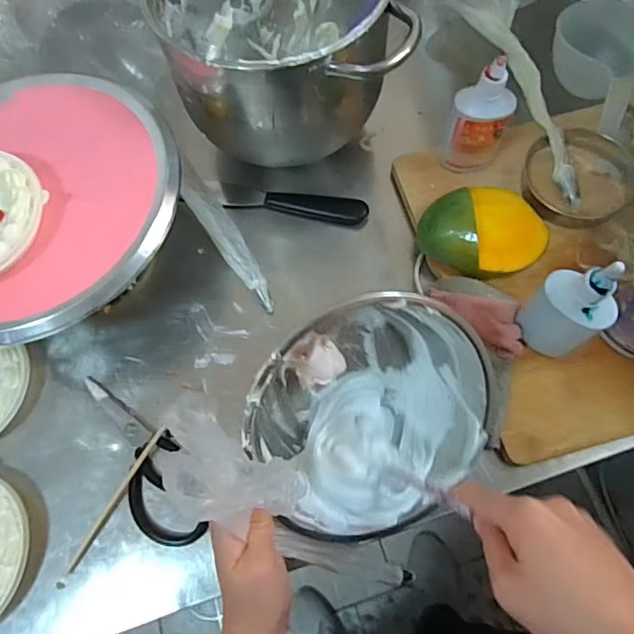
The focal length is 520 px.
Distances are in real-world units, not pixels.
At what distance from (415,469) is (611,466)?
0.884m

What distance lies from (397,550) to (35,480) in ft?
2.855

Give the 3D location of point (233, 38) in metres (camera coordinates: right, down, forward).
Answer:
(-0.101, -0.338, 0.596)

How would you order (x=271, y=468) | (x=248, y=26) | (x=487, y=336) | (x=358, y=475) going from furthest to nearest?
(x=248, y=26) → (x=487, y=336) → (x=358, y=475) → (x=271, y=468)

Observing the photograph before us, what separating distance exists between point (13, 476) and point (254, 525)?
0.930 feet

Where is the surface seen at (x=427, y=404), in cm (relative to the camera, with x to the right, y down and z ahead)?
(10.3, 7.7, 50.0)

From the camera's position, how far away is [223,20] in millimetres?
576

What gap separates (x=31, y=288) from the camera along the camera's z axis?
463 mm

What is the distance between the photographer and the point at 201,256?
0.589 meters

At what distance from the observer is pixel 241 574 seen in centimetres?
38.2

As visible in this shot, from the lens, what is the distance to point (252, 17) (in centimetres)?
59.6

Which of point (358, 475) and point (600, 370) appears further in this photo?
point (600, 370)

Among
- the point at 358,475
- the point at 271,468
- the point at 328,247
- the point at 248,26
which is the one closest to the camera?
the point at 271,468

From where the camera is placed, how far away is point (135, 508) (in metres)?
0.506

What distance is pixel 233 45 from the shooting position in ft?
1.971

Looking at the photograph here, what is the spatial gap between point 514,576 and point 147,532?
0.334 meters

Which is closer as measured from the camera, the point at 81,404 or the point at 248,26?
the point at 81,404

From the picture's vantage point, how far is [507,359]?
0.504 metres

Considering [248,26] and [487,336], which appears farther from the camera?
[248,26]

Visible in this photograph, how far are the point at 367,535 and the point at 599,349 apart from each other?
284 mm

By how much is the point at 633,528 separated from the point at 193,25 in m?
1.241

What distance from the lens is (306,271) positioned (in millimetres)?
777

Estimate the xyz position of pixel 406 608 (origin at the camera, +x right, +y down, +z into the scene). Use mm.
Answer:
(183, 586, 1142)
